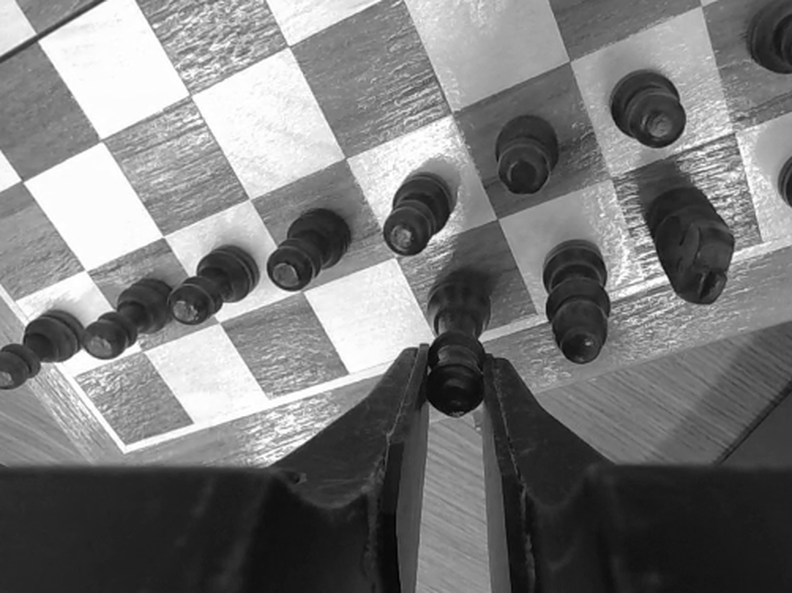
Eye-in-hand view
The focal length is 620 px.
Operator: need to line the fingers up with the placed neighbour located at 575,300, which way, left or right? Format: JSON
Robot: {"result": "right"}
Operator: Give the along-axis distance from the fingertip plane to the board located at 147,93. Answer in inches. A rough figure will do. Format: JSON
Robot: {"result_in": 2}
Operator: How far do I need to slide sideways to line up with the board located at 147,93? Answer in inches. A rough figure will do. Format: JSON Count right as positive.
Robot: {"right_in": -3}
